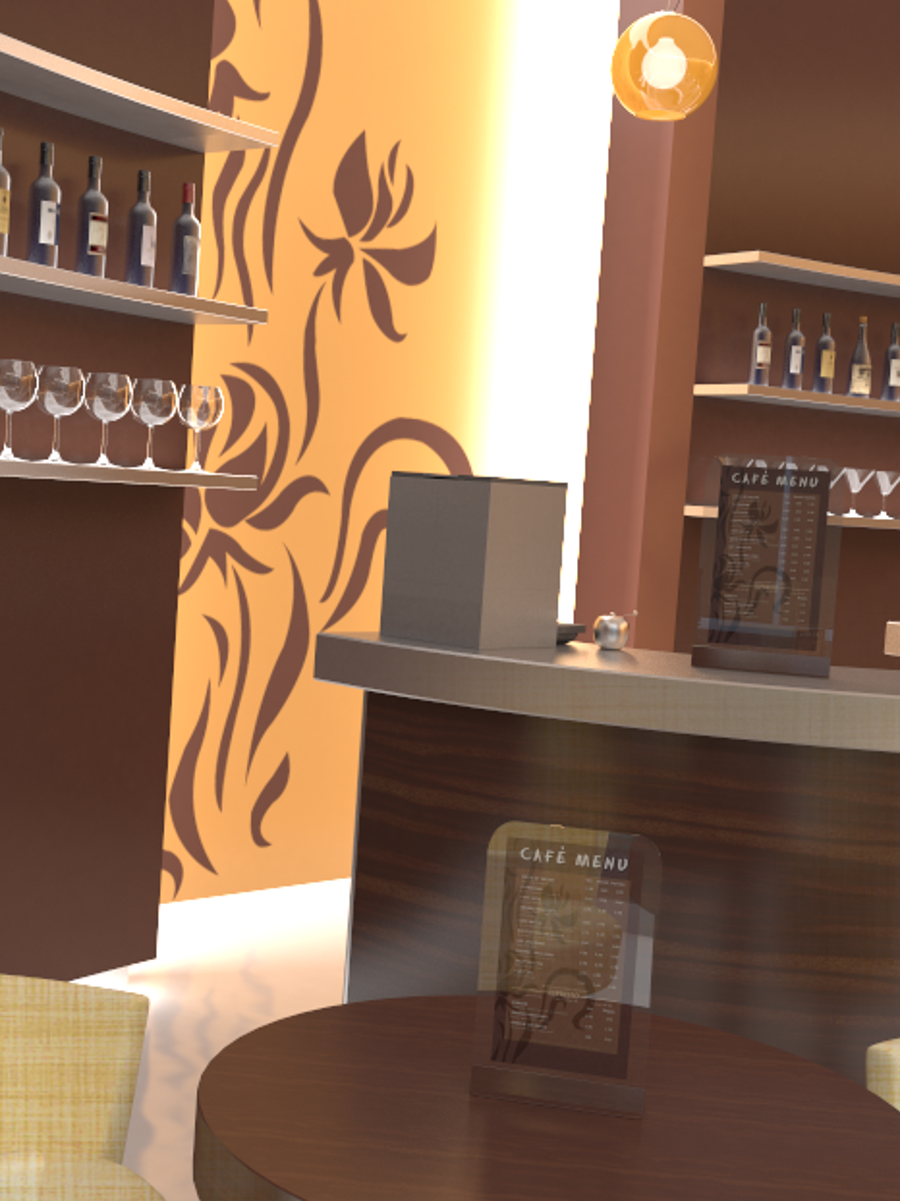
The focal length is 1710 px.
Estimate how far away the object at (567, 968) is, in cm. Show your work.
Edges: (574, 827), (553, 1104)
Physical size ≈ 33.5 cm
Apparent size = sqrt((574 - 553)^2 + (1104 - 827)^2) = 278 px
Distance = focal length * physical size / apparent size = 1710 * 33.5 / 278 = 206.1 cm
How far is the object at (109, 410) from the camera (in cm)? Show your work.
Edges: (108, 371), (108, 465)
Physical size ≈ 22.3 cm
Apparent size = 465 - 371 = 94 px
Distance = focal length * physical size / apparent size = 1710 * 22.3 / 94 = 405.7 cm
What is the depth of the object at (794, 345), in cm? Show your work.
Edges: (797, 309), (792, 389)
Physical size ≈ 28.5 cm
Apparent size = sqrt((797 - 792)^2 + (389 - 309)^2) = 80 px
Distance = focal length * physical size / apparent size = 1710 * 28.5 / 80 = 609.2 cm
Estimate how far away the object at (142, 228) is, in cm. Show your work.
Edges: (145, 168), (138, 285)
Physical size ≈ 28.2 cm
Apparent size = sqrt((145 - 138)^2 + (285 - 168)^2) = 117 px
Distance = focal length * physical size / apparent size = 1710 * 28.2 / 117 = 412.2 cm
